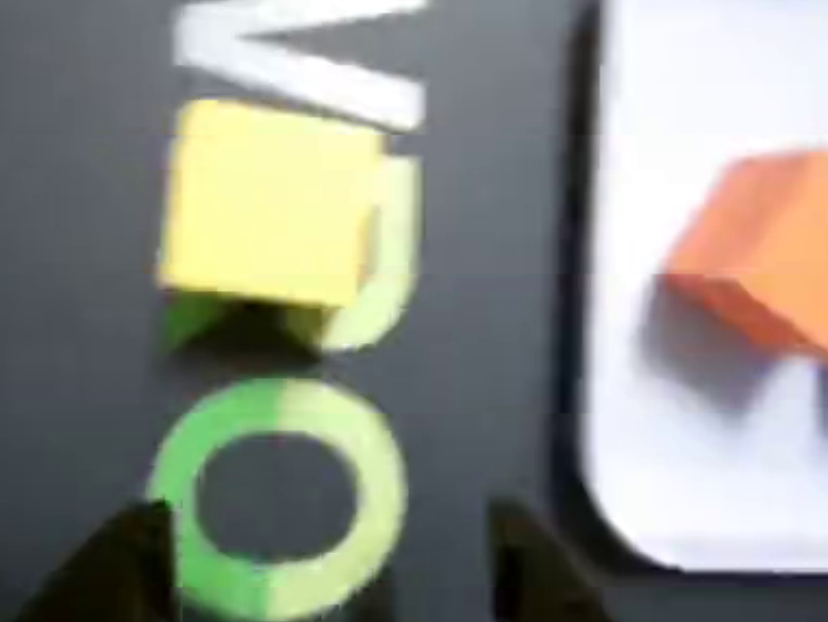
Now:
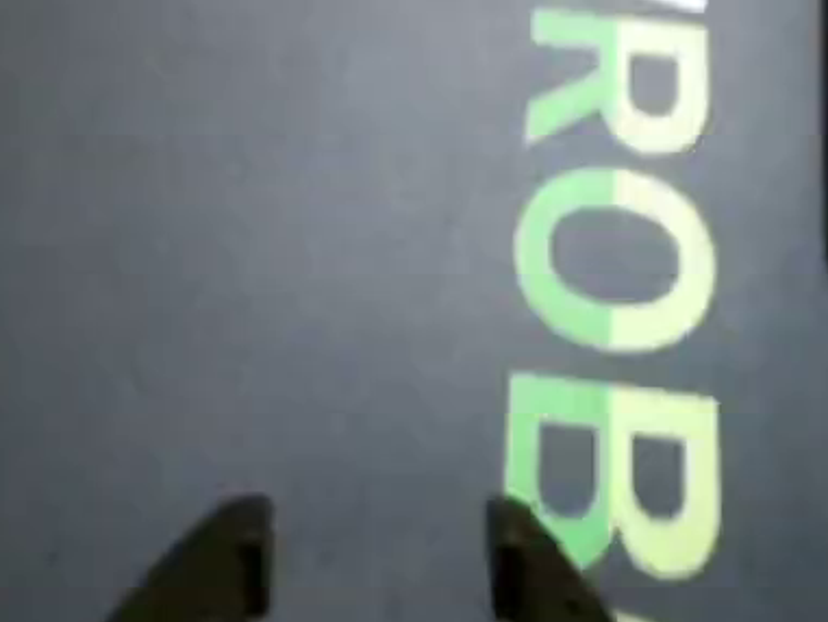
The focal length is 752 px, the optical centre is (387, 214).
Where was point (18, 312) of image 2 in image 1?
out of view
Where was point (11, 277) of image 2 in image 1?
out of view
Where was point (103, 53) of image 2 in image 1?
out of view
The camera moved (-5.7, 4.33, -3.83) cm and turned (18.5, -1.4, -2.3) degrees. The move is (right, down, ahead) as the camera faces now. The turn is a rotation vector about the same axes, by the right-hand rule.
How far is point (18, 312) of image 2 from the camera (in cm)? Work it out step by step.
Match in image 1: out of view, so can't triangulate
Estimated depth ≈ 15.8 cm
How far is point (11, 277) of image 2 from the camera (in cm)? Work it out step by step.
Match in image 1: out of view, so can't triangulate
Estimated depth ≈ 16.0 cm
